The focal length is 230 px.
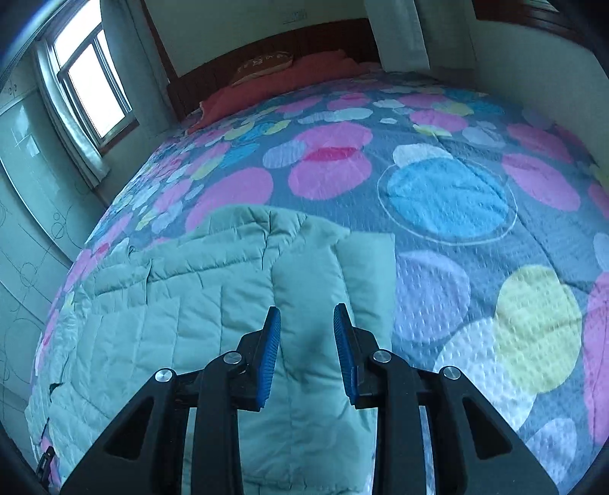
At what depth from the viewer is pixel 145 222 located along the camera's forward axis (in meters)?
0.401

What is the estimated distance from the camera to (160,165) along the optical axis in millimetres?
726

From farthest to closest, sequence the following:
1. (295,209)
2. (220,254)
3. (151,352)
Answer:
(295,209), (220,254), (151,352)

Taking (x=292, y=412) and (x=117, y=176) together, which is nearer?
(x=292, y=412)

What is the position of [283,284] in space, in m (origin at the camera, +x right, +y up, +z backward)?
(-0.018, -0.020, -0.172)

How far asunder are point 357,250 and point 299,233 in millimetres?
71

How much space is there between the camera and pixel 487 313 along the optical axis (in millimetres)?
129

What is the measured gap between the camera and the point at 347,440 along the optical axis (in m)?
0.100

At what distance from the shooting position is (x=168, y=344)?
174mm

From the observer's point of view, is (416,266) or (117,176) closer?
(416,266)

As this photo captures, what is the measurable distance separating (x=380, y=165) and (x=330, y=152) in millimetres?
89

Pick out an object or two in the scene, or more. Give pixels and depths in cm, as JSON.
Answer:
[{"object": "pale green padded jacket", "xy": [160, 304], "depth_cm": 20.9}, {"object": "bed", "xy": [449, 198], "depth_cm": 20.8}]

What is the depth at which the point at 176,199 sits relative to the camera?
41.3 cm

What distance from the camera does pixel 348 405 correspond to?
11.3 cm

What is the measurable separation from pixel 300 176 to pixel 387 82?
0.669 meters

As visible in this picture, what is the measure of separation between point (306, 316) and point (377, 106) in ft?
1.668

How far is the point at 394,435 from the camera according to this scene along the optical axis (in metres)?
0.040

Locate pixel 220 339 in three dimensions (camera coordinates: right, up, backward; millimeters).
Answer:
(-68, -64, -164)
